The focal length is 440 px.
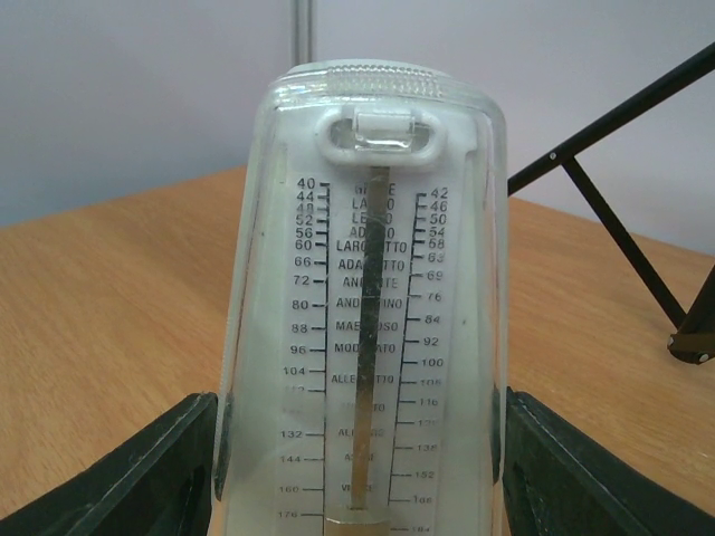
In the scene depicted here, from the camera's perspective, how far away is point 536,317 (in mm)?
352

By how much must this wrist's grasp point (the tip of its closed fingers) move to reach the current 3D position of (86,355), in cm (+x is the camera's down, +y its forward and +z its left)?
(2.7, 19.5, 17.9)

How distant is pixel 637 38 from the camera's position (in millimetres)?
434

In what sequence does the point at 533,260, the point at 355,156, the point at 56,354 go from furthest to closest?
the point at 533,260
the point at 56,354
the point at 355,156

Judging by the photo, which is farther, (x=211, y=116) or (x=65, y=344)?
(x=211, y=116)

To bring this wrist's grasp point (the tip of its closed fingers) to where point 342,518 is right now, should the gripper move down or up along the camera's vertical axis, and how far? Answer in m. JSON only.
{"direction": "down", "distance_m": 0.021}

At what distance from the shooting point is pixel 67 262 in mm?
390

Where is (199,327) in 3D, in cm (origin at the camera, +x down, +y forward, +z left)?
(4.6, 32.2, 11.4)

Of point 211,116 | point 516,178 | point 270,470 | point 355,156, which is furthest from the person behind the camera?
point 211,116

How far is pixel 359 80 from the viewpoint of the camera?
7.3 centimetres

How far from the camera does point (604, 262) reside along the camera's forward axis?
436 mm

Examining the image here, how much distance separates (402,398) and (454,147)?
51 mm

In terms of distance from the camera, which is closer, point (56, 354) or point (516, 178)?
point (56, 354)

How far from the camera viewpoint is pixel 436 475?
3.79 inches

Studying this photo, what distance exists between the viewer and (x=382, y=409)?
0.300 feet

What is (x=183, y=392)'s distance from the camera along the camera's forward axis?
0.268 metres

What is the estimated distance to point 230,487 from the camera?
3.62 inches

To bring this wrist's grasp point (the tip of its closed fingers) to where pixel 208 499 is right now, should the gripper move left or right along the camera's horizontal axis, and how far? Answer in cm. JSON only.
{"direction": "left", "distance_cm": 3.1}

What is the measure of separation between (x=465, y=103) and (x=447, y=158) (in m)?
0.010

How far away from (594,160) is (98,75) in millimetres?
583

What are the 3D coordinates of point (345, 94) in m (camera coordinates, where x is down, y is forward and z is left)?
(-0.028, 0.071, 0.001)

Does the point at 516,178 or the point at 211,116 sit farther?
the point at 211,116

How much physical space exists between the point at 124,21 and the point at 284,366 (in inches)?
22.75

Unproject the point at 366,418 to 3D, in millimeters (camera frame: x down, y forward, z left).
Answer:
(32, 92, -3)

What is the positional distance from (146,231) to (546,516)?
0.454 metres

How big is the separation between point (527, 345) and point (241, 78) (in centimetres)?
55.6

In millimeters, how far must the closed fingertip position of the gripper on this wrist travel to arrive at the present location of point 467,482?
29
